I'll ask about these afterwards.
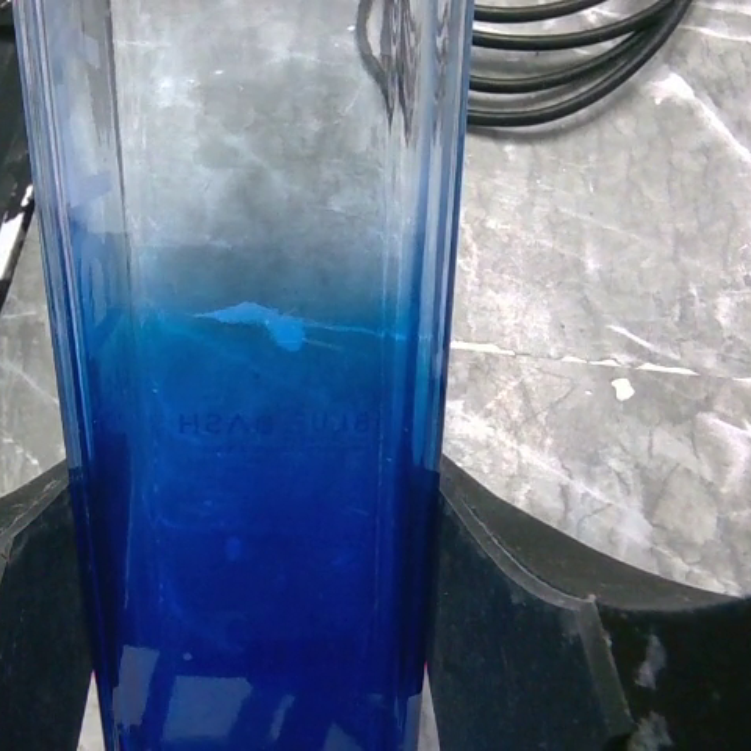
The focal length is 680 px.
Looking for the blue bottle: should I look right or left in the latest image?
Left

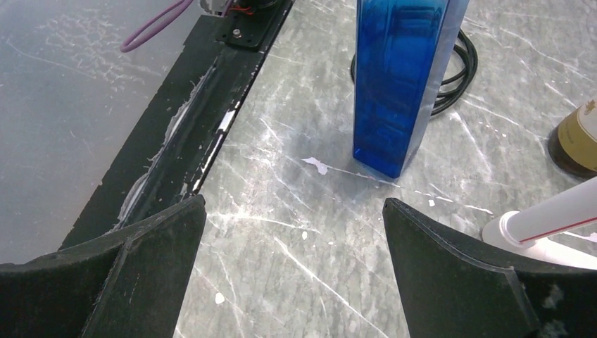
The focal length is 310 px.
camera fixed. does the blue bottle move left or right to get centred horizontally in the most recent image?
Left

